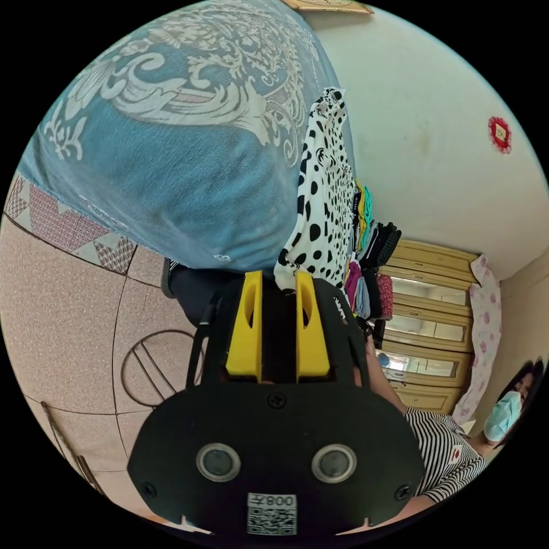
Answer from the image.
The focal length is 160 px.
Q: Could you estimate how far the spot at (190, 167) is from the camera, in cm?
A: About 9.6 centimetres
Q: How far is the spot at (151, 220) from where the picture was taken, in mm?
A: About 140 millimetres
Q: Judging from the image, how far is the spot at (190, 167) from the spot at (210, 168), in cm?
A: About 1.7 centimetres
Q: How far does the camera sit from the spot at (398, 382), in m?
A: About 1.365 metres
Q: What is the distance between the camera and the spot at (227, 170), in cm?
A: About 11.5 centimetres
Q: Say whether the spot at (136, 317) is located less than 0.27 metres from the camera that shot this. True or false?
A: False
